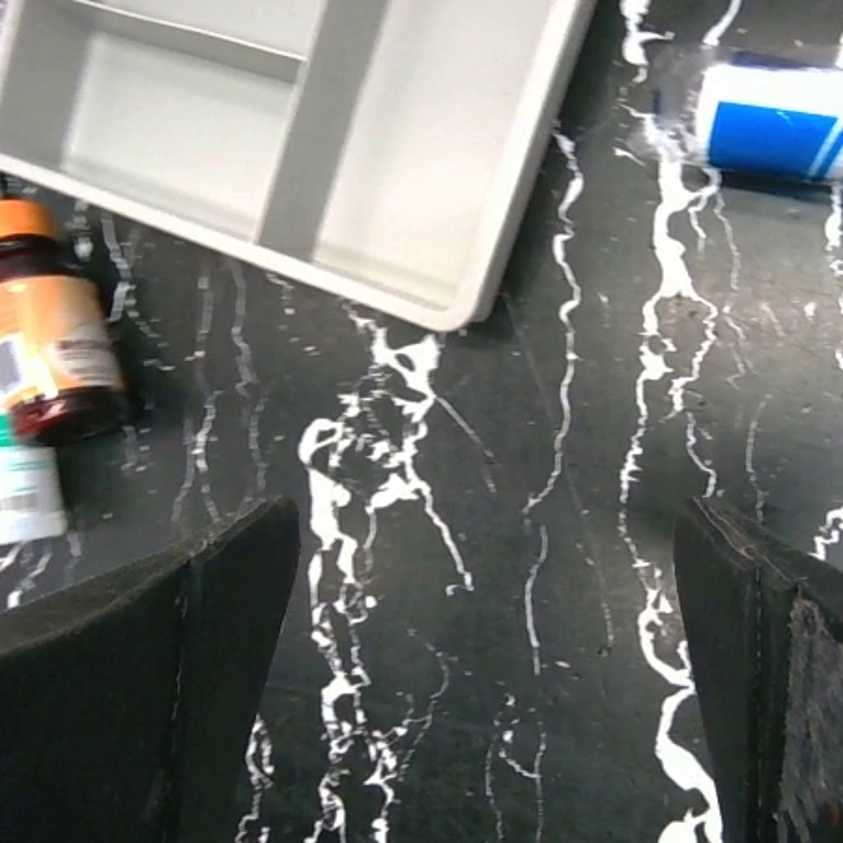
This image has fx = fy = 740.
In the left-right direction, how far is the shallow grey divided tray at pixel 339,129 from the fingers? Measure in inches.
Answer:
Left 2.3 inches
Distance from the jaw tips to the shallow grey divided tray at pixel 339,129 along the approach axis? Measure in inches.
Answer:
7.1 inches
Should the TCP slide left or right to align with the brown bottle at pixel 57,369?
Answer:
Left
How far ahead of your fingertips is the brown bottle at pixel 57,369, counting only the way the gripper faces? Measure in inches.
Answer:
4.7 inches
